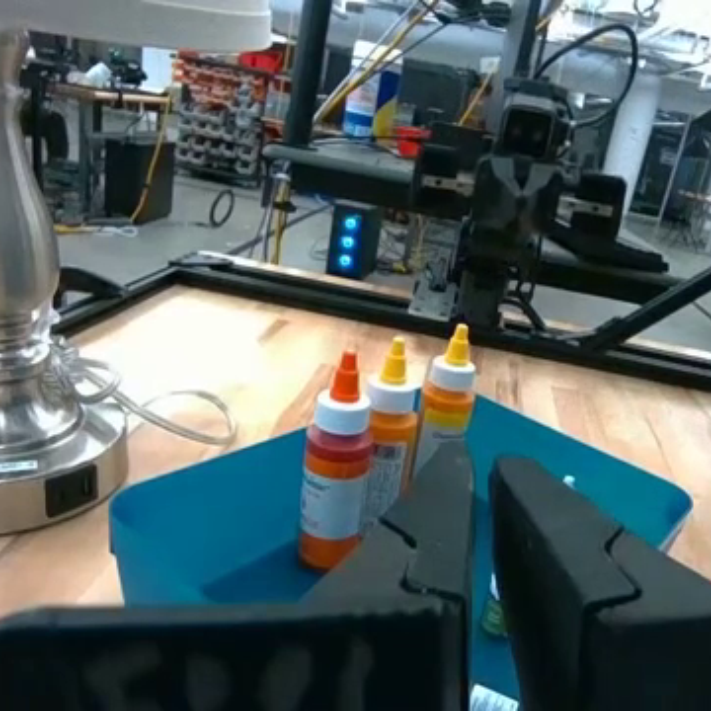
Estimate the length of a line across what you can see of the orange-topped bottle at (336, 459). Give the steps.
Physical size ≈ 3.5 cm
Edges: (304, 457), (369, 463)
Apparent size = sqrt((369 - 304)^2 + (463 - 457)^2) = 65 px
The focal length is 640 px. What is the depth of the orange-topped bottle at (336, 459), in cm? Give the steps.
Distance = focal length * physical size / apparent size = 640 * 3.5 / 65 = 34.5 cm
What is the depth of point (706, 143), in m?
4.364
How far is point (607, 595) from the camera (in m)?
0.060
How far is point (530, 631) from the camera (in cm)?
8.1
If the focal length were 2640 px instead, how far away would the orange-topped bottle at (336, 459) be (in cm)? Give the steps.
Distance = focal length * physical size / apparent size = 2640 * 3.5 / 65 = 142.2 cm
